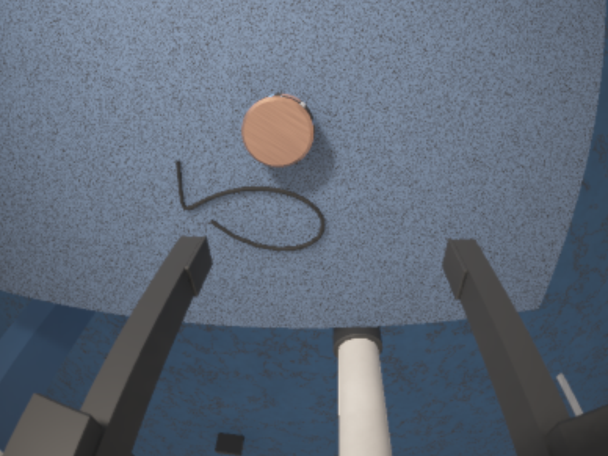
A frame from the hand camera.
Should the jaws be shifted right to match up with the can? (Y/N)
N

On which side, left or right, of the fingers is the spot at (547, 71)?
For the spot at (547, 71), it's right.

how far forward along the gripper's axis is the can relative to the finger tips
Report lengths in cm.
Approximately 26.1 centimeters.

